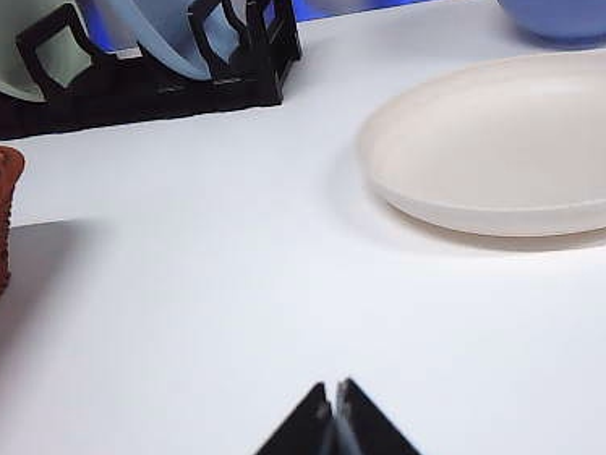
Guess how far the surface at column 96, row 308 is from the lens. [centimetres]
Estimated at 37.9 cm.

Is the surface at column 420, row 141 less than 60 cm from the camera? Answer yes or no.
Yes.

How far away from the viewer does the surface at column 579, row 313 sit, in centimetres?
About 29.7 cm.

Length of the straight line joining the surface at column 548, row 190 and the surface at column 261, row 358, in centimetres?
I'd say 17.8 cm.

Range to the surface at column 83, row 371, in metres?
Roughly 0.334 m.

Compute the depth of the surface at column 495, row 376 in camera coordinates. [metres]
Roughly 0.277 m from the viewpoint.

